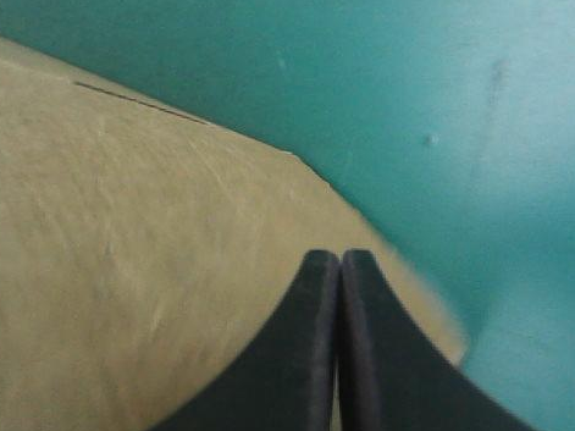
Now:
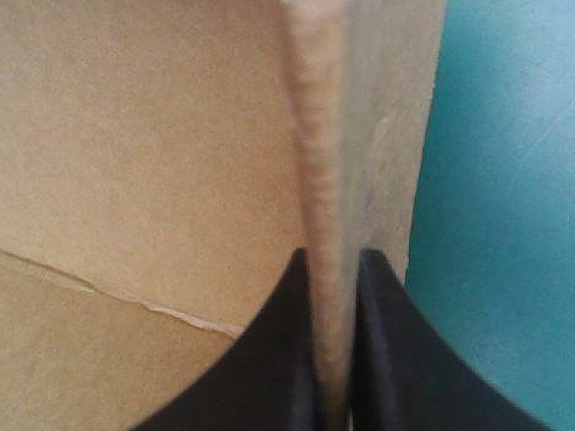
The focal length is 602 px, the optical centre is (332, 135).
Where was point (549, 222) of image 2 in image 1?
[266, 71]
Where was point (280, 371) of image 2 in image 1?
on the gripper
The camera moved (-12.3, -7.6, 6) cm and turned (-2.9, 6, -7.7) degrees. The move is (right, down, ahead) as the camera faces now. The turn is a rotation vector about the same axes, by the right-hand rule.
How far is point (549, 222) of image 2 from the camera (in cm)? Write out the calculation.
Match in image 1: (266, 71)
Lens distortion: small
With the camera's turn undone = (266, 71) rotated by (2.9, -6, 7.7) degrees = (212, 26)
Disparity in x = 212 - 549 = -337 px
Pixels from centre = 212 - 332 = -120 px
Depth = (focal length * move right - pixels from centre * move ahead) / disparity = (602 * (-12.3) - (-120) * 6) / (-337) = (-7404.6 - (-720)) / (-337) = -6684.6 / (-337) = 19.8 cm
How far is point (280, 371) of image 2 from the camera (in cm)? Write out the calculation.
Match in image 1: it moves with the camera, so can't triangulate
Depth by eye: about 7.6 cm
